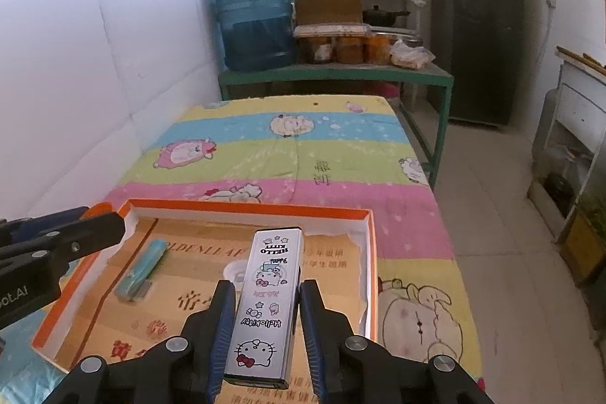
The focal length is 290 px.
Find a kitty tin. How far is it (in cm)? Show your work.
Position in the image: (268, 301)
Endpoints: (238, 302), (295, 309)
Size in the image = sqrt((295 - 238)**2 + (309 - 302)**2) = 57 px
Physical size ~ 2.4 cm
Depth = focal length * physical size / size in the image = 290 * 2.4 / 57 = 12.2 cm
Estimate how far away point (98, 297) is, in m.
0.266
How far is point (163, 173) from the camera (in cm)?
45.7
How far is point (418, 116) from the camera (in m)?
1.767
